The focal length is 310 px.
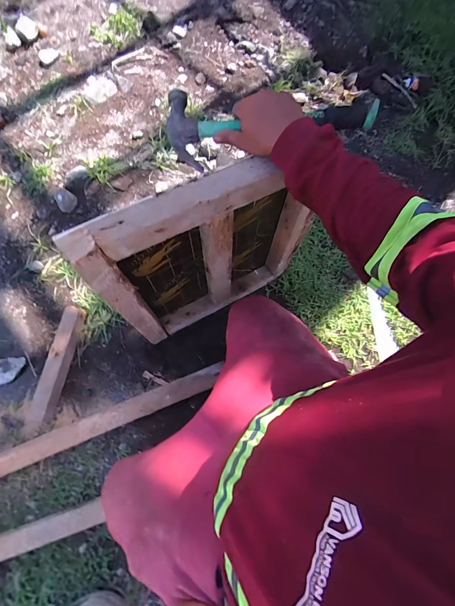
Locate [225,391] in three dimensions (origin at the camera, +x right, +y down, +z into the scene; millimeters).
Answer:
(-3, 170, 594)

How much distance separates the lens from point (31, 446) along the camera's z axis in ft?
2.39

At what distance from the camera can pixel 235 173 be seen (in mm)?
456

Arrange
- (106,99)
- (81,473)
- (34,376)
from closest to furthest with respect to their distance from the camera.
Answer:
(81,473)
(34,376)
(106,99)

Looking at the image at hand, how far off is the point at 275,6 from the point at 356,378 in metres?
1.83

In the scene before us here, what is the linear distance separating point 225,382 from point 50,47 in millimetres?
1622

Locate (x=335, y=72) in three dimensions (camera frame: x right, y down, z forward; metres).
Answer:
(0.485, -1.040, 1.389)

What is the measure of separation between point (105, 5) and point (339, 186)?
5.502ft

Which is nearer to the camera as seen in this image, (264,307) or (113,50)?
(264,307)

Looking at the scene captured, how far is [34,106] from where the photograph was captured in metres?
1.24

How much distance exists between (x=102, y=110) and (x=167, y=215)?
111.1cm

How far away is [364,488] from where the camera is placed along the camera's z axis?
0.20 m

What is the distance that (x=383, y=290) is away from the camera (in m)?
0.43

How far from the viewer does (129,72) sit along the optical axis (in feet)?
4.25

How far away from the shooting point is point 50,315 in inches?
37.72

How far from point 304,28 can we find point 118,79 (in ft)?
2.85

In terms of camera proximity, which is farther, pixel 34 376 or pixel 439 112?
pixel 439 112

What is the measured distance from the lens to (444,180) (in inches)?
46.13

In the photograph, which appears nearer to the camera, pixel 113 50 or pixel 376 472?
pixel 376 472

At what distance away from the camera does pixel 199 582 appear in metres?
0.46

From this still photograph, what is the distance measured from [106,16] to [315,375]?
5.796 ft

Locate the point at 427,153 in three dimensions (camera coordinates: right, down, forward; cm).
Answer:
(76.4, -56.9, 117.4)

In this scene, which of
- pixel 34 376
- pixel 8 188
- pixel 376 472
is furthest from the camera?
pixel 8 188
